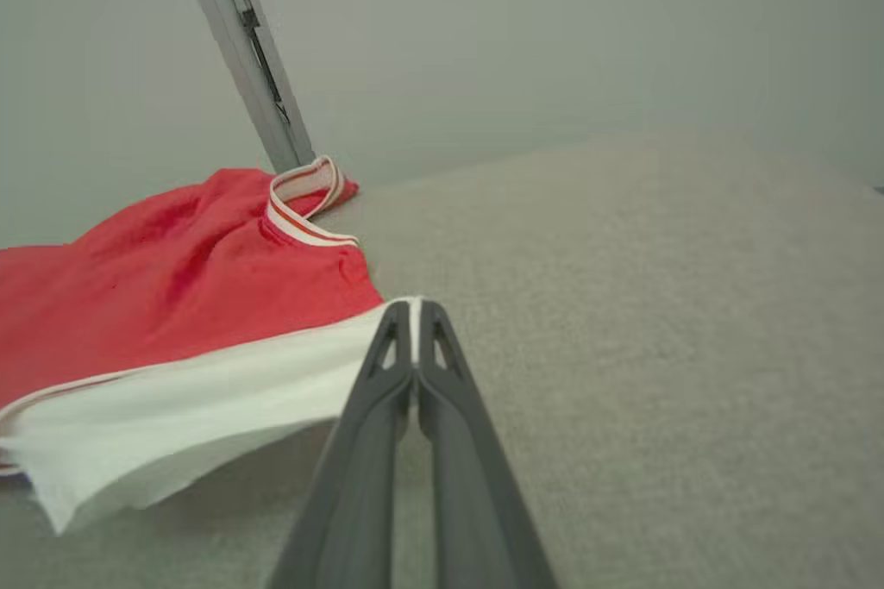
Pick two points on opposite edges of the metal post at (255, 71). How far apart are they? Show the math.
Physical size ≈ 6.6 cm
Edge pixels: (235, 81), (281, 61)
Size in pixels = √((281 − 235)² + (81 − 61)²) = 50 px
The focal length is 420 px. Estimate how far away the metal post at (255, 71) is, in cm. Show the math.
Depth = focal length × physical size / size in pixels = 420 × 6.6 / 50 = 55.4 cm
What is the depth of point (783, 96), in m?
0.570
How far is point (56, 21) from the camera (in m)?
0.486
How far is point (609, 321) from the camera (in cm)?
17.9
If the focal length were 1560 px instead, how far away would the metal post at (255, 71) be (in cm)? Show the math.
Depth = focal length × physical size / size in pixels = 1560 × 6.6 / 50 = 205.9 cm
